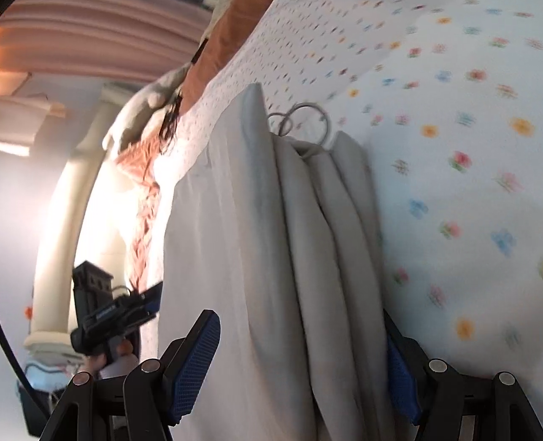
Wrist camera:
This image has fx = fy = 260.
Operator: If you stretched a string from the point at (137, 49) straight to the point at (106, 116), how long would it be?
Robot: About 0.51m.
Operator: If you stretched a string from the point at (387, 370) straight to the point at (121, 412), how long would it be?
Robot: About 0.09m.
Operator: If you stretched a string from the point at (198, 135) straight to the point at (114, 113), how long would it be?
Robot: About 1.44m.
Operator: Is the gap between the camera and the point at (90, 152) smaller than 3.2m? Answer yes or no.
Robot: Yes.
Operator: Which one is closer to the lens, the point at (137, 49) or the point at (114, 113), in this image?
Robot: The point at (137, 49).
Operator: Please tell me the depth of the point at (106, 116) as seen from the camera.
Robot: About 1.45m.
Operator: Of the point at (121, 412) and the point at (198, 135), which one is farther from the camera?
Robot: The point at (198, 135).
